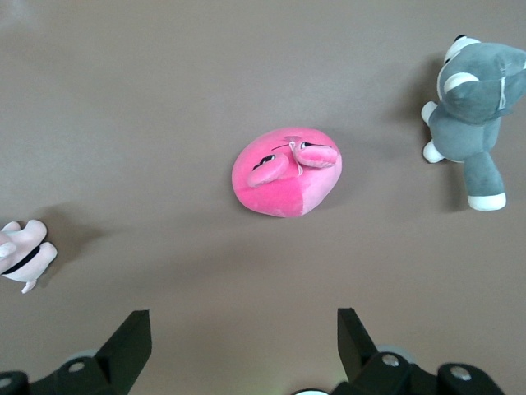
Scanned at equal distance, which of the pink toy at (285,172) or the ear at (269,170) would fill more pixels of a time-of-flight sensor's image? The pink toy
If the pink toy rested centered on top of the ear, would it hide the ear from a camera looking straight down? Yes
